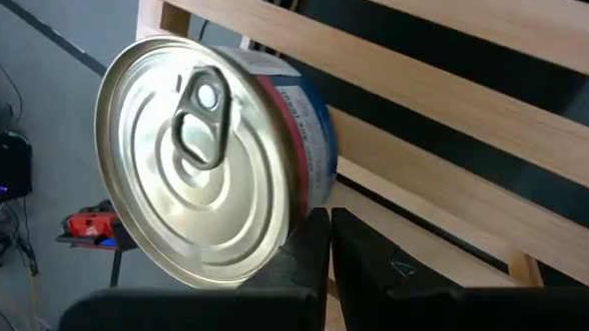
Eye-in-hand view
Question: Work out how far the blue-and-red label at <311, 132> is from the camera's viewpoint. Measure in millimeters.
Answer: 99 mm.

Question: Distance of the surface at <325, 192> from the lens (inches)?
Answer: 4.4 in.

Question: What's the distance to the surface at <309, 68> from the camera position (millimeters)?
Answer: 123 mm.

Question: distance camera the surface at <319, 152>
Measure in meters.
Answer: 0.101 m.

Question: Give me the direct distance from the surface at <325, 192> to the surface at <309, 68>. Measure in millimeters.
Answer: 48 mm.

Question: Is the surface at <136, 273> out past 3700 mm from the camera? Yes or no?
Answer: No.

